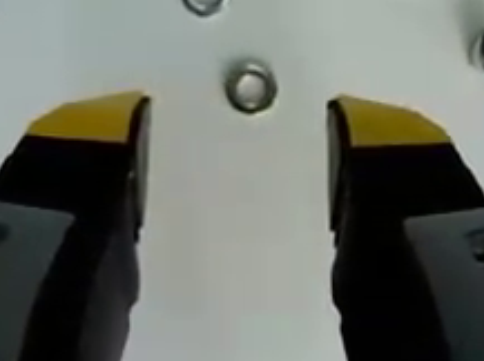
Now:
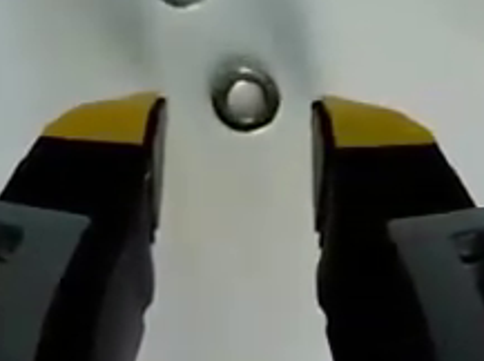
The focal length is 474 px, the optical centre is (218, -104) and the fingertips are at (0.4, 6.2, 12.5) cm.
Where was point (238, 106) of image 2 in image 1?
[245, 93]
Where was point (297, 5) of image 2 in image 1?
[294, 19]
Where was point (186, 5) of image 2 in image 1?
[207, 15]
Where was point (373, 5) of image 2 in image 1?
[355, 21]
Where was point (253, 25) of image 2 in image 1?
[258, 33]
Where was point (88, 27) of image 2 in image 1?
[127, 31]
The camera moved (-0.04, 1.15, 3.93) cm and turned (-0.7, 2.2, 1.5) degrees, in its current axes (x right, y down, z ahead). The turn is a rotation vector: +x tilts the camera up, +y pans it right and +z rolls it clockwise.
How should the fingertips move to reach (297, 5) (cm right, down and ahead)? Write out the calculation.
Match in image 1: (294, 19)
Lens distortion: small
Without the rotation = (294, 19) rotated by (0.7, -2.2, -1.5) degrees = (278, 10)
Disparity in x = 278 - 297 = -19 px
Pixels from centre = 278 - 218 = 60 px
Depth = (focal length * move right - pixels from centre * move ahead) / disparity = (474 * (-0.04) - 60 * 3.93) / (-19) = (-18.96 - 235.8) / (-19) = -254.76 / (-19) = 13.4 cm
Right of the camera = (x - centre x) * depth / focal length = (297 - 218) * 13.4 / 474 = 2.2 cm
Down from the camera = (y - centre y) * depth / focal length = (5 - (-104)) * 13.4 / 474 = 3.1 cm
Offset = (right, down, depth) - fingertips = (2.2, 3.1, 13.4) - (0.4, 6.2, 12.5) = (1.8, -3.1, 0.9) cm
Would the fingertips close on that exact spot? no
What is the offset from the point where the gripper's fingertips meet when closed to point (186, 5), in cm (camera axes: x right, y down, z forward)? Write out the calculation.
Match in image 1: (207, 15)
Lens distortion: small
Without the rotation = (207, 15) rotated by (0.7, -2.2, -1.5) degrees = (192, 10)
Disparity in x = 192 - 186 = 6 px, too small to triangulate
Depth by eye: about 13.7 cm
Right of the camera = (x - centre x) * depth / focal length = (186 - 218) * 13.7 / 474 = -0.9 cm
Down from the camera = (y - centre y) * depth / focal length = (5 - (-104)) * 13.7 / 474 = 3.2 cm
Offset = (right, down, depth) - fingertips = (-0.9, 3.2, 13.7) - (0.4, 6.2, 12.5) = (-1.3, -3.0, 1.2) cm
Would the fingertips close on that exact spot? no
